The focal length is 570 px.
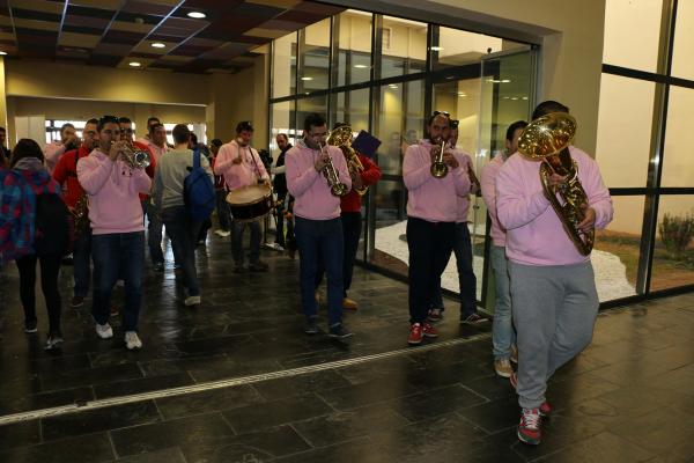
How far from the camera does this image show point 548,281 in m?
2.66

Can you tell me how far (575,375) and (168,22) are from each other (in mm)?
6728

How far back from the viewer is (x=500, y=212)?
2672mm

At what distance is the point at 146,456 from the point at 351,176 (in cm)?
244

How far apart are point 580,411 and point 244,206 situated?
3.67 meters

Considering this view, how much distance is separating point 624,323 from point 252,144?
23.9 feet

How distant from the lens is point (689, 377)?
3.72 m

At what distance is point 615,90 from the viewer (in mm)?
5031

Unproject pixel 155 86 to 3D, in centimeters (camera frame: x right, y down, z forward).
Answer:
(-429, -326, 1276)

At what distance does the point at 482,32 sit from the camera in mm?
4051

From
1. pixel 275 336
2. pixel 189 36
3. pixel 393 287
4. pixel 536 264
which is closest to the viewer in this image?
pixel 536 264

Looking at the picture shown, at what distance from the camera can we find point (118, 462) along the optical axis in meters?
2.52

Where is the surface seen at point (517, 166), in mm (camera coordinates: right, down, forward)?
(808, -309, 2693)

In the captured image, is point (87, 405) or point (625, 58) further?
point (625, 58)

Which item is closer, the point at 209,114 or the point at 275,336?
the point at 275,336

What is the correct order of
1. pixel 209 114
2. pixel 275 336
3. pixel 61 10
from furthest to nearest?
pixel 209 114
pixel 61 10
pixel 275 336

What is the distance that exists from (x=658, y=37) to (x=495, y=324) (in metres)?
3.59

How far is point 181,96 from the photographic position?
12.9 m

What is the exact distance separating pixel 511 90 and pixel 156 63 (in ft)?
29.2

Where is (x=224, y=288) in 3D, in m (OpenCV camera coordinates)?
(-1.22, 0.57, 5.68)

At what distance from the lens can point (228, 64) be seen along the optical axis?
10945 mm

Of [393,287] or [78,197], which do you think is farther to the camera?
[393,287]

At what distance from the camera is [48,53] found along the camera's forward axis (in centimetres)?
1070
